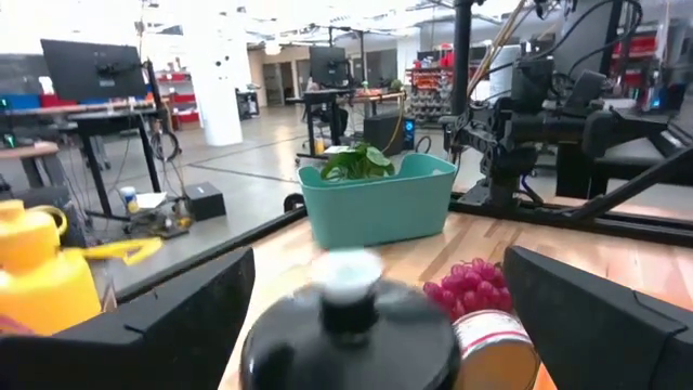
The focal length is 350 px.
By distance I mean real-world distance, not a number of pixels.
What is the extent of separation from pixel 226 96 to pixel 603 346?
6.50 m

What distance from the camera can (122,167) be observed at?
464.3 centimetres

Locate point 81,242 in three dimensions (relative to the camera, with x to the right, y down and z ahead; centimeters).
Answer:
(-215.3, 35.3, 278.8)

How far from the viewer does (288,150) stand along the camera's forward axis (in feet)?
19.14

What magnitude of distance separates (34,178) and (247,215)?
1.70m

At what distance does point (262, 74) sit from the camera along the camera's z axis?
6282mm

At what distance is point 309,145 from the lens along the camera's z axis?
211.47 inches

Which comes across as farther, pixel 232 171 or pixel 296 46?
pixel 296 46

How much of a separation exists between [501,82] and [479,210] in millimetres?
798

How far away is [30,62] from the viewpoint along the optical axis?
4.52 meters

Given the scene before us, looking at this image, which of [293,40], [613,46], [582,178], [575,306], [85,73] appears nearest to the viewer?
[575,306]

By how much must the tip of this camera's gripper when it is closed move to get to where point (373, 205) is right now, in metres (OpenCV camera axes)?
(0.029, -0.007, 0.473)

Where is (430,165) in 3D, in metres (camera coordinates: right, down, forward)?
(0.166, -0.068, 0.719)

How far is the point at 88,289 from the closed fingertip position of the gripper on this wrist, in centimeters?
33.7

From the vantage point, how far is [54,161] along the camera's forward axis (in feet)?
9.18

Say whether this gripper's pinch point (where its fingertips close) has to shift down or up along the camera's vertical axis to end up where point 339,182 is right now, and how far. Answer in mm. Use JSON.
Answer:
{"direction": "up", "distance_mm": 52}

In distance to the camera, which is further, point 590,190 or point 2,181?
point 2,181

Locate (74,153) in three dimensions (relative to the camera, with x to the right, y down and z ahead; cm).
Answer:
(-343.7, -56.0, 432.8)

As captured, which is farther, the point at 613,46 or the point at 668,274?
the point at 613,46

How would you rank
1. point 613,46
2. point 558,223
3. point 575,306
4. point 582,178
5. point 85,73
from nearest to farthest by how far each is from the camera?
1. point 575,306
2. point 558,223
3. point 613,46
4. point 582,178
5. point 85,73

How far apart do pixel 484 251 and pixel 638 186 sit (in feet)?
0.87

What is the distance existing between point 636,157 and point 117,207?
4230mm

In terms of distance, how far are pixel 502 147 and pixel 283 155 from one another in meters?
5.19

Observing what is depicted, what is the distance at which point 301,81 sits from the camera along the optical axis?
20.774ft

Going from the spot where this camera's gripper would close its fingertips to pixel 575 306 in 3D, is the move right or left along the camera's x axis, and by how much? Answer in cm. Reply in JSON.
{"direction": "right", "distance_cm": 4.0}

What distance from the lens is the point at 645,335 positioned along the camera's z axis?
0.06 meters

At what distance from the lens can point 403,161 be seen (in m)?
0.78
